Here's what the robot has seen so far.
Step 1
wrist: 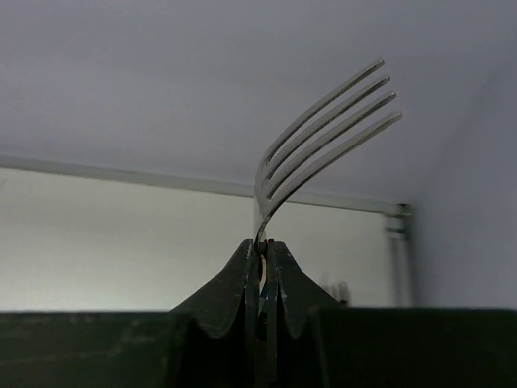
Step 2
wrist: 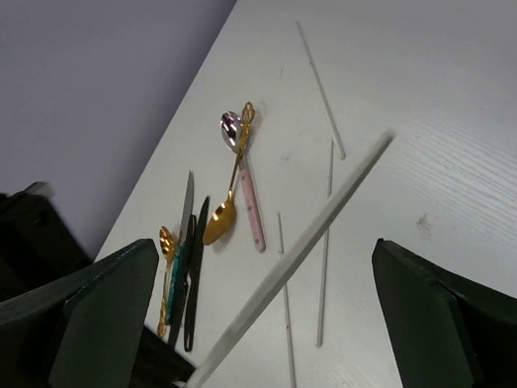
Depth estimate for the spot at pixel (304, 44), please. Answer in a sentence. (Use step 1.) From the lens, the spot at pixel (304, 44) is about 0.460 metres away.
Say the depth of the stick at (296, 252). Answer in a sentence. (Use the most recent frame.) The depth of the stick at (296, 252) is 0.448 metres.
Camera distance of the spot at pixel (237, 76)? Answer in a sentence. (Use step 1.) The depth at the spot at pixel (237, 76) is 0.508 metres.
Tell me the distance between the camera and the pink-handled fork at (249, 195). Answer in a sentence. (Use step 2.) The depth at the pink-handled fork at (249, 195) is 0.514 metres.
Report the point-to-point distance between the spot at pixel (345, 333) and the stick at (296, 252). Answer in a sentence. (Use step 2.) A string stretched from the spot at pixel (345, 333) to the stick at (296, 252) would measure 0.104 metres.
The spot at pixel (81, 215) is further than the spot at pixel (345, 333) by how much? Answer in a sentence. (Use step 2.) Along the optical axis, the spot at pixel (81, 215) is offset behind the spot at pixel (345, 333) by 0.351 metres.
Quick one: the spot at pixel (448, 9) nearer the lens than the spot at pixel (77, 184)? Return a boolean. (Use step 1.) True
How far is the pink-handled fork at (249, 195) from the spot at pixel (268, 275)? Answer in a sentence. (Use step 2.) The spot at pixel (268, 275) lies at a distance from the pink-handled fork at (249, 195) of about 0.109 metres.
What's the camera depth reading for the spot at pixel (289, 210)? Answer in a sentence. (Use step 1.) The depth at the spot at pixel (289, 210) is 0.656 metres.
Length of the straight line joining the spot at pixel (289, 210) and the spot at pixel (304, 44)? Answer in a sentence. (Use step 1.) The spot at pixel (289, 210) and the spot at pixel (304, 44) are 0.284 metres apart.
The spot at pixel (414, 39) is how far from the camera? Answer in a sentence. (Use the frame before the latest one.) The z-distance from the camera to the spot at pixel (414, 39) is 0.441 metres.
